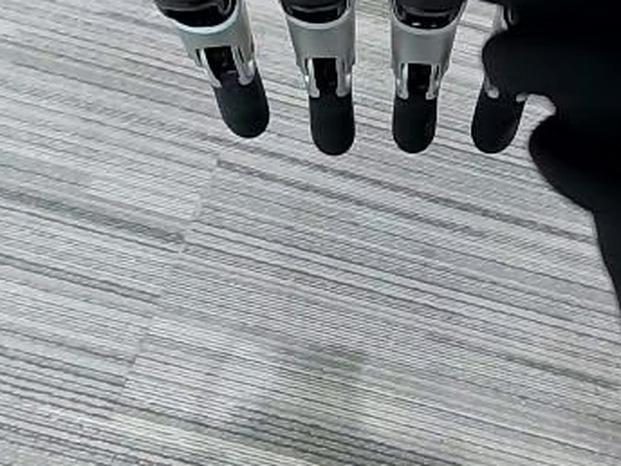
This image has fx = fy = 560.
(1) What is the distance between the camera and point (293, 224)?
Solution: About 0.603 meters from the camera.
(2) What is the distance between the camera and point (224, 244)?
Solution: About 0.594 meters from the camera.
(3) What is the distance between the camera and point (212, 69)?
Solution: About 0.154 meters from the camera.
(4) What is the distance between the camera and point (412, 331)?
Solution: About 0.561 meters from the camera.
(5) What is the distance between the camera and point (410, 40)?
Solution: About 0.158 meters from the camera.
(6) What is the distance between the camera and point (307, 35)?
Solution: About 0.157 meters from the camera.
